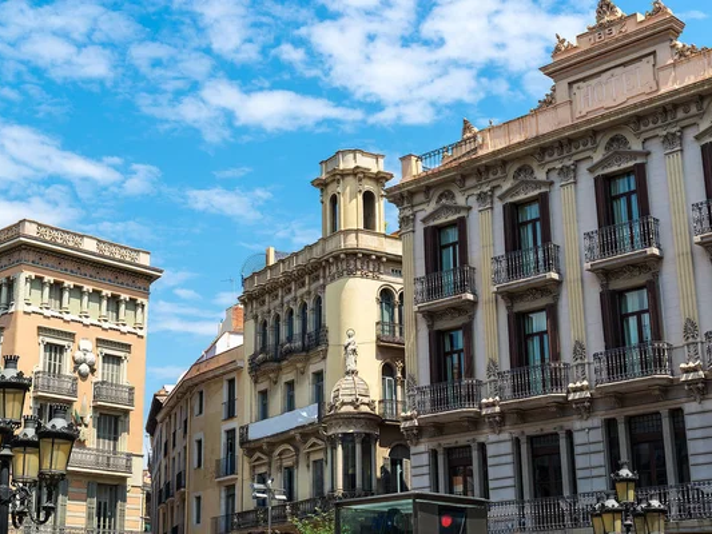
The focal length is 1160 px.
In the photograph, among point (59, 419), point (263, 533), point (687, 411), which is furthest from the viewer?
point (263, 533)

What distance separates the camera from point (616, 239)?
105 ft

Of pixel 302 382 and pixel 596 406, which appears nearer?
pixel 596 406

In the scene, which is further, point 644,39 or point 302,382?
point 302,382

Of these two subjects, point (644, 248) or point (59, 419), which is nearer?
point (59, 419)

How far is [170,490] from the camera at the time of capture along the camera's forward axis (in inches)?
2439

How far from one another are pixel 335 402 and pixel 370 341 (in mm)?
3080

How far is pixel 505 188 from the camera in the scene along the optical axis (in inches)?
1387

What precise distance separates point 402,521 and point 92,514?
1418 inches

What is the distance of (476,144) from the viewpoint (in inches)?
1441

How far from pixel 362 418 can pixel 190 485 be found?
15844mm

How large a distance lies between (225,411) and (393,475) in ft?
38.9

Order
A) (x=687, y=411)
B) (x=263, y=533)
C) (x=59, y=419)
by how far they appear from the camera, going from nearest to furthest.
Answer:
(x=59, y=419) → (x=687, y=411) → (x=263, y=533)

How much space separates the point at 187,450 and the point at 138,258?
32.0 ft

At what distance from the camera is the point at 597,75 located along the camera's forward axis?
33798 millimetres

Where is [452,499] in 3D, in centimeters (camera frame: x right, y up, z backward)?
(146, -355, -1761)

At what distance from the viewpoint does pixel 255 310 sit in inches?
2010

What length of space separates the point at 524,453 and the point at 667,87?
1105cm

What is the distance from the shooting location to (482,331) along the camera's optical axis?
1370 inches

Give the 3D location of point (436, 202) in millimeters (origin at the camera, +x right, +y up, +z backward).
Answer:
(2577, 2083, -37187)

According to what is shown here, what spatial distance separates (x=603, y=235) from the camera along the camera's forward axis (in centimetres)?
3230

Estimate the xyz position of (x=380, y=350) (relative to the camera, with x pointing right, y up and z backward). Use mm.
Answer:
(943, -3276, -45357)

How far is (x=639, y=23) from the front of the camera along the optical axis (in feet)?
108
